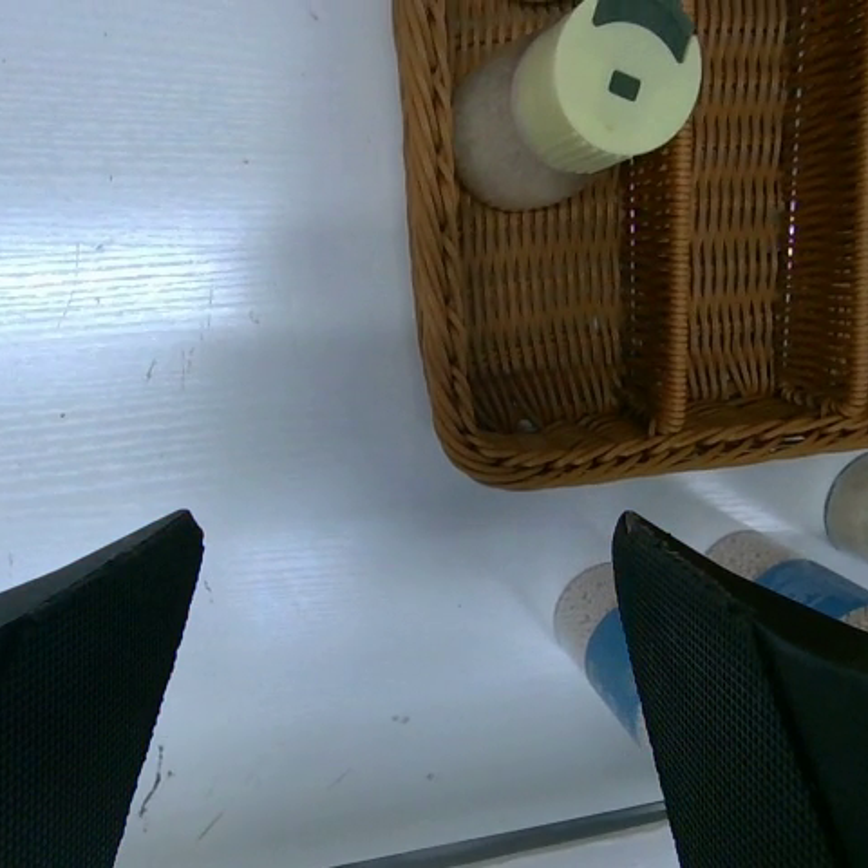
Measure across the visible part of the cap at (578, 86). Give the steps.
True size: about 5.5 cm
Edge pixels: (512, 86), (698, 86)
Size in pixels = 698 - 512 = 186 px
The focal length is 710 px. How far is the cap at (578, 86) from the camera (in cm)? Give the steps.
Distance = focal length * true size / size in pixels = 710 * 5.5 / 186 = 21.0 cm
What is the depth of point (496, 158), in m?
0.268
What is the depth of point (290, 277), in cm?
30.8
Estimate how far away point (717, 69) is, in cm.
31.9
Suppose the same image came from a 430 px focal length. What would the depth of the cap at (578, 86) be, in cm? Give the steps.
Distance = focal length * true size / size in pixels = 430 * 5.5 / 186 = 12.7 cm
